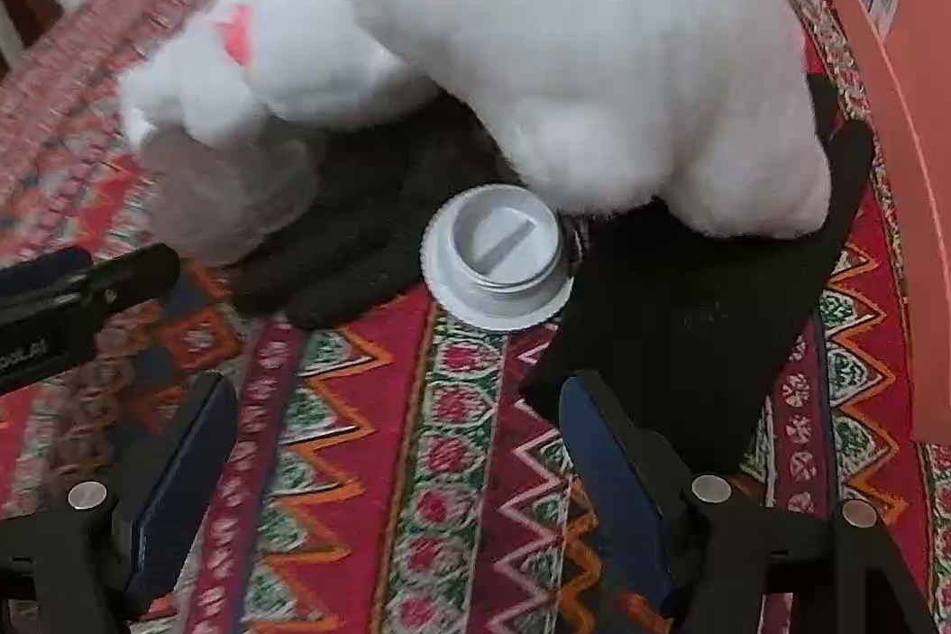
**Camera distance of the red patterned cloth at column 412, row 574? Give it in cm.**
17.3 centimeters

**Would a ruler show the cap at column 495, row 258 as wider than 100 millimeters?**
no

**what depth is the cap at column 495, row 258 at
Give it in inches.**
8.7 inches

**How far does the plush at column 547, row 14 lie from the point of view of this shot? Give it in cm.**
12.6 centimeters

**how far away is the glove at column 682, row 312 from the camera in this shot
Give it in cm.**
18.4 centimeters

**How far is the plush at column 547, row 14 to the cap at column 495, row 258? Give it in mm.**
114 millimeters

